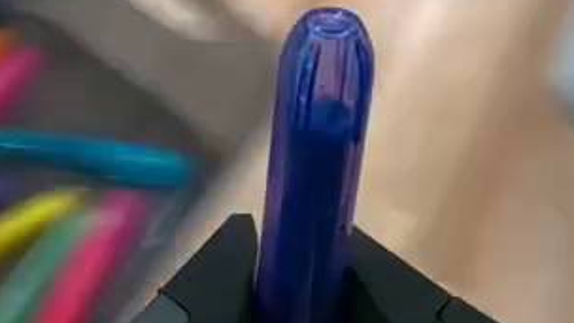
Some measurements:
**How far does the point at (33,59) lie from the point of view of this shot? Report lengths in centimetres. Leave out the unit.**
26.5

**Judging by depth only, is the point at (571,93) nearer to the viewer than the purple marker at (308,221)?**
No

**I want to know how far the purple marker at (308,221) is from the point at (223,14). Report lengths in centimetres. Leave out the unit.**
25.9

